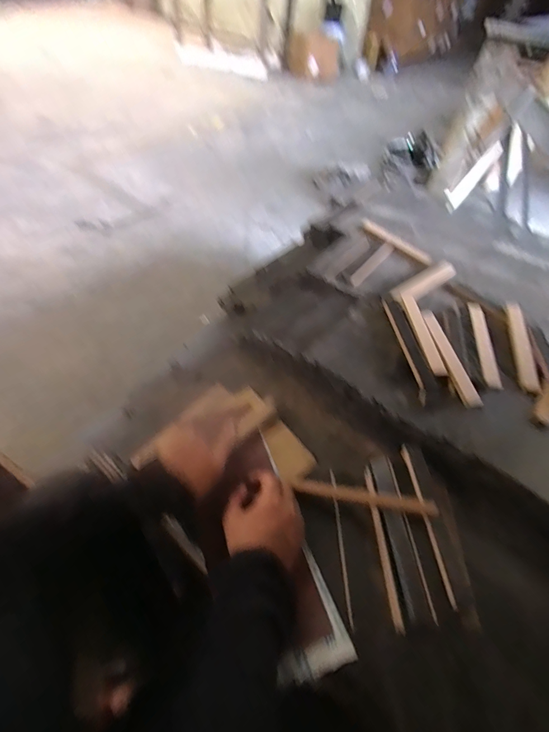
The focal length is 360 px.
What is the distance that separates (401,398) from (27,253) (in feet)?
6.270

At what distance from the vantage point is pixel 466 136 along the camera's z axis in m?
1.321

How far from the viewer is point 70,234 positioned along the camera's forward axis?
70.61 inches

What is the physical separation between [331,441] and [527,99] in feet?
4.494

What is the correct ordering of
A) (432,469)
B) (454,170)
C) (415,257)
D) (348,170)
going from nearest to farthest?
(432,469) → (415,257) → (454,170) → (348,170)

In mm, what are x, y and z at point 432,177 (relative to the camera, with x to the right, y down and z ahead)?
(650, -777, 1495)

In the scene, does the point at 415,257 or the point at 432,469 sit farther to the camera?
the point at 415,257

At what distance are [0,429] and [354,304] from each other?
1.050 metres

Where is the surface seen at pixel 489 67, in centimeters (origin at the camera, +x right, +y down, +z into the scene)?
(68.5, -95.2, 115.6)

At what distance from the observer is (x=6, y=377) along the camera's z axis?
1.132 meters

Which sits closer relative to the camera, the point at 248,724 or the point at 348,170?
the point at 248,724

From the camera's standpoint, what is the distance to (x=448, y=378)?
1.693 ft

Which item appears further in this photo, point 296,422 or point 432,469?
point 296,422

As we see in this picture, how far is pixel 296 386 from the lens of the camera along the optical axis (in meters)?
0.590

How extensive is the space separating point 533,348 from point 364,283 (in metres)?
0.285

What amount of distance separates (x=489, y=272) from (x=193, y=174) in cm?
222.5

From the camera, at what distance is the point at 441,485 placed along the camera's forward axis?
1.535 feet

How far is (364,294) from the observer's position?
65.0cm

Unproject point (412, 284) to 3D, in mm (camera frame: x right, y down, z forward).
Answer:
(249, -147, 652)

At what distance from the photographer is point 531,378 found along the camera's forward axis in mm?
524

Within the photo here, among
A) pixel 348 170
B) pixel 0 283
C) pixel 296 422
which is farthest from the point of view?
pixel 348 170

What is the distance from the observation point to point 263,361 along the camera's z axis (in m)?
0.617

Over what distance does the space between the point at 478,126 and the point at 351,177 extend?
976 millimetres
